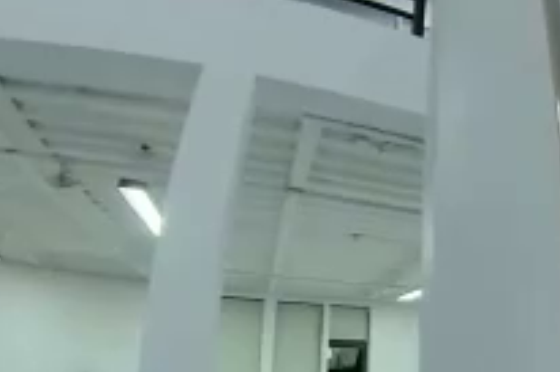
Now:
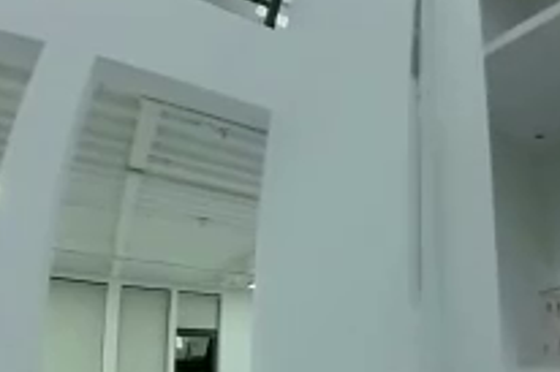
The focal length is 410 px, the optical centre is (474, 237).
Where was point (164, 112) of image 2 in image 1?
[324, 129]
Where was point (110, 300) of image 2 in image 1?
[266, 315]
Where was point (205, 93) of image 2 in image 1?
[366, 105]
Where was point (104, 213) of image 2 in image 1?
[263, 233]
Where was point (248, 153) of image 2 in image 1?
[404, 166]
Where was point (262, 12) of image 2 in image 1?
[407, 23]
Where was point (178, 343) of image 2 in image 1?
[329, 354]
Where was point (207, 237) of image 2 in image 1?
[361, 252]
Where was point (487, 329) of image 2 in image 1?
moved
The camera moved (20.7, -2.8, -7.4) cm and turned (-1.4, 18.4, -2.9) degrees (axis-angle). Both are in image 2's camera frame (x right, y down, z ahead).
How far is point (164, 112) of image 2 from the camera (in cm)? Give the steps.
Match in image 1: (324, 129)
Lens distortion: too large to triangulate
Depth ~ 179.7 cm
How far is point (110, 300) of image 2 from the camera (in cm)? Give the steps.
Match in image 1: (266, 315)
Lens distortion: too large to triangulate
Depth ~ 447.8 cm
